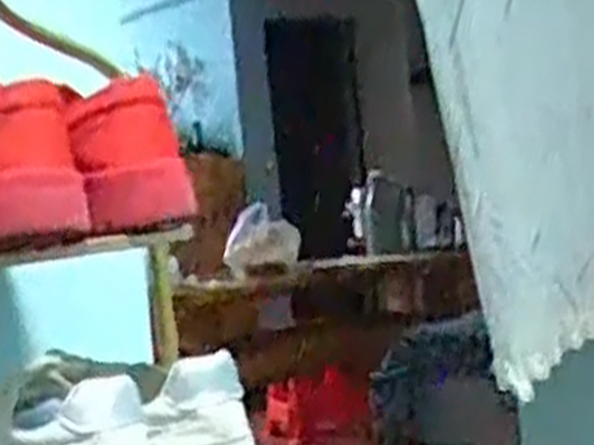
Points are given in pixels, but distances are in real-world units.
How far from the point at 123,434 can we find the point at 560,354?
1.378 metres

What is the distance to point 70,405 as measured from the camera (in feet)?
2.152

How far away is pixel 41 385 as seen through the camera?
0.739m

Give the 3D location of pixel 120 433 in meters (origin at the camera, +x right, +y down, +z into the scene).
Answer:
(-0.102, 0.122, 0.676)

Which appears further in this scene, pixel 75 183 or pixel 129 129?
pixel 129 129

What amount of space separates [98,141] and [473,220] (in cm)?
124.3

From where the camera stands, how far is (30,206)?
63.4 cm

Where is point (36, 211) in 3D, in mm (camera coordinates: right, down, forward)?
(-143, -6, 640)

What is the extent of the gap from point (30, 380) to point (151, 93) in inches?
7.76

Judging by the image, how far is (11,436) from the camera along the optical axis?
2.178 feet

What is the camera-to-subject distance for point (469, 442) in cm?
229.5

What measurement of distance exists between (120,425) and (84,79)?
27.0cm

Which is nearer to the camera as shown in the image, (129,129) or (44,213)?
(44,213)

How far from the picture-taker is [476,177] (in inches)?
71.28

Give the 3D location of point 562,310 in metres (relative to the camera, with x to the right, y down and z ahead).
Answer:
(0.447, 0.149, 2.018)

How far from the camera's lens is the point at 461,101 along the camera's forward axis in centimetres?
177.5

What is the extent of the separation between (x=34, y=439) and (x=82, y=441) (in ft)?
0.089

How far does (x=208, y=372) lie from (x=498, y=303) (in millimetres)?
1309

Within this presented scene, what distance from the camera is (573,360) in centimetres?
195.2

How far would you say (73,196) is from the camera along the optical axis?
645 millimetres
